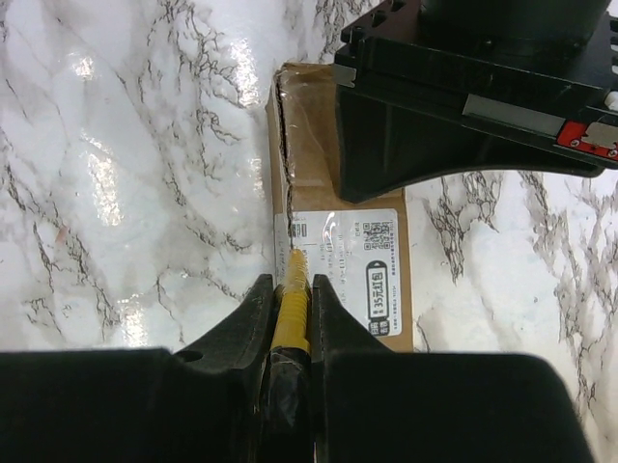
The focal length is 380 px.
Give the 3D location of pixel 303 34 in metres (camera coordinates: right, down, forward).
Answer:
(-0.006, -0.149, 0.282)

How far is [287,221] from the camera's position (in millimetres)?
213

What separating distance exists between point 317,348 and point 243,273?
0.206 m

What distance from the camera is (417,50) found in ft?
0.379

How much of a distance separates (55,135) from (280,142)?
160 millimetres

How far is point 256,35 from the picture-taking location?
10.83 inches

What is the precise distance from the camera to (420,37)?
0.395 ft

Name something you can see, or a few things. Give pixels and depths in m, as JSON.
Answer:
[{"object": "yellow knife", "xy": [293, 313], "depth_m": 0.109}]

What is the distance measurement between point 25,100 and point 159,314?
168 millimetres

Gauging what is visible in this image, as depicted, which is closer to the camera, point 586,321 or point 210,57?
point 210,57

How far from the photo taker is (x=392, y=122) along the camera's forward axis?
0.513 feet

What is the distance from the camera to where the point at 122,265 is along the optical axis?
0.262m

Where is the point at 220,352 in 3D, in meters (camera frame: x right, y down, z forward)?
(-0.018, 0.024, 0.076)

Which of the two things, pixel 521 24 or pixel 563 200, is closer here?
pixel 521 24

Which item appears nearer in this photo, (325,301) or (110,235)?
(325,301)

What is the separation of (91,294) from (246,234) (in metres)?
0.114

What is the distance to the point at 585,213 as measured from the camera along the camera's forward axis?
1.113ft

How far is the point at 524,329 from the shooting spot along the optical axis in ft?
1.082
